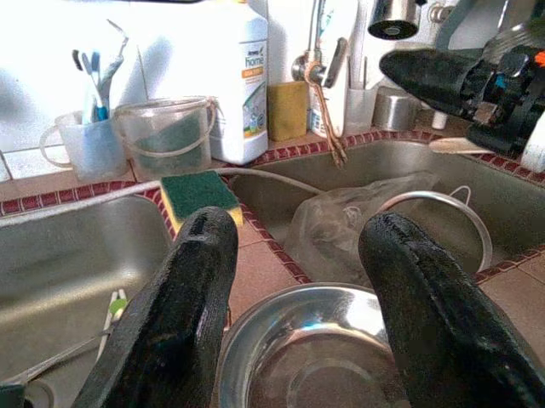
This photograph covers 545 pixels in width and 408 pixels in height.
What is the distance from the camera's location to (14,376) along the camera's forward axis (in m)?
0.379

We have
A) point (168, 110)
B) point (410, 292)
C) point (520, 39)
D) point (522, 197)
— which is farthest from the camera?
point (520, 39)

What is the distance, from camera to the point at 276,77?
0.566 metres

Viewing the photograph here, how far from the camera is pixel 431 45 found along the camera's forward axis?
0.637 metres

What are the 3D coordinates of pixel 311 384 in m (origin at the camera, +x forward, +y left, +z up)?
(0.210, -0.021, -0.113)

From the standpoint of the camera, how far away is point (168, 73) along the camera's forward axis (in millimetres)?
485

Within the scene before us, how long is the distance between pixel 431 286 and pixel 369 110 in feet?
1.940

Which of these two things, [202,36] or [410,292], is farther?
[202,36]

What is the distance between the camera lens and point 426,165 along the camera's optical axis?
0.622 m

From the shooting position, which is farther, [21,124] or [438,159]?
[438,159]

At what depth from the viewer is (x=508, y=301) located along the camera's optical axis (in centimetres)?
26.5

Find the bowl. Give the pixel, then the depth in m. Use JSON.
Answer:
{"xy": [315, 357], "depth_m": 0.225}

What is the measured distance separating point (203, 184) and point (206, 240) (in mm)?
313

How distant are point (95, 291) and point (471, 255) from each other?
0.540 m

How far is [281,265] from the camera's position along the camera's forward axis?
0.306 m

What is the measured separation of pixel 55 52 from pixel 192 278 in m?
0.471

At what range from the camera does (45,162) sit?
0.461 metres

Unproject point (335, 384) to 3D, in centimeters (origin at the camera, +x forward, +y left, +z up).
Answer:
(21.1, -3.6, -11.3)
